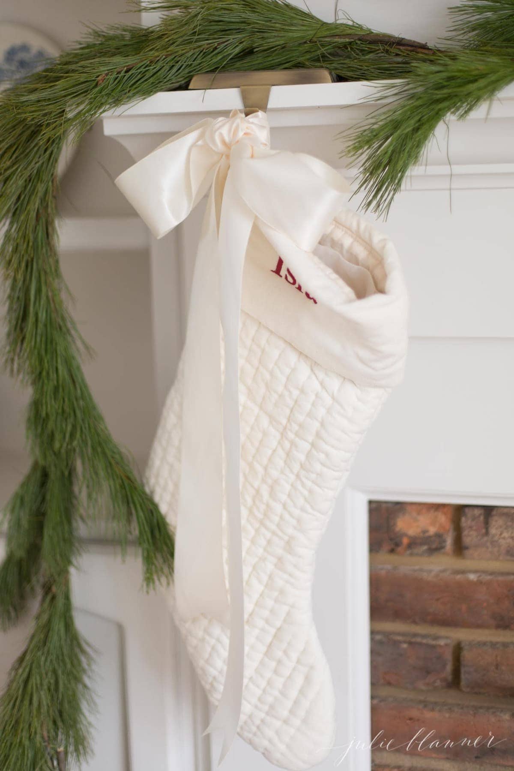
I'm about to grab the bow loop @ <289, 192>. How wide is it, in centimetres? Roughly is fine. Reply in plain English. roughly 6 cm
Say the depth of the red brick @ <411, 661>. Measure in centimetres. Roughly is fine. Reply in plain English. About 105 cm from the camera.
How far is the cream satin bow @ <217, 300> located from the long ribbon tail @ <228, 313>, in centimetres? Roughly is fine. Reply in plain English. About 6 cm, straight-line.
